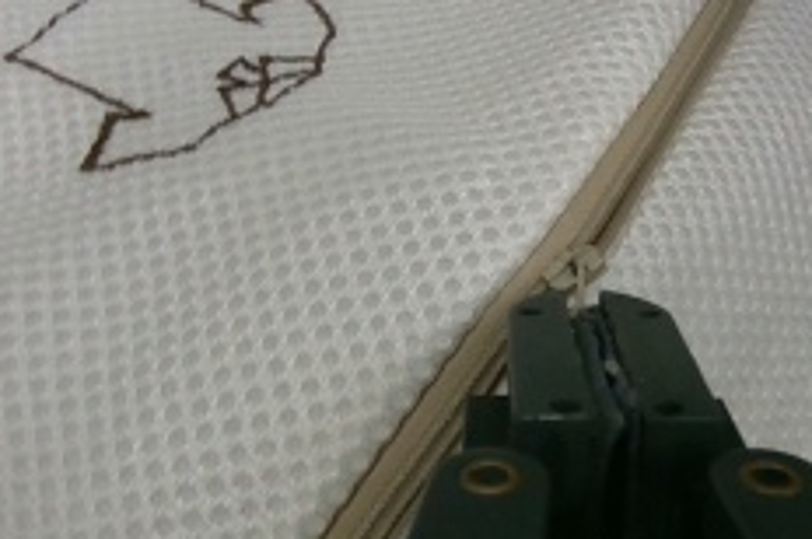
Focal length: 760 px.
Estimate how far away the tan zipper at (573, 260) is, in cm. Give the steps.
Actual span: about 1.1 cm
Edge pixels: (544, 240), (592, 274)
Apparent span = sqrt((592 - 544)^2 + (274 - 240)^2) = 59 px
Distance from the camera = focal length * actual span / apparent span = 760 * 1.1 / 59 = 14.2 cm
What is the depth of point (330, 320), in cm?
12.9
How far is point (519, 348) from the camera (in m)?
0.094
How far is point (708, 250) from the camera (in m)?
0.142
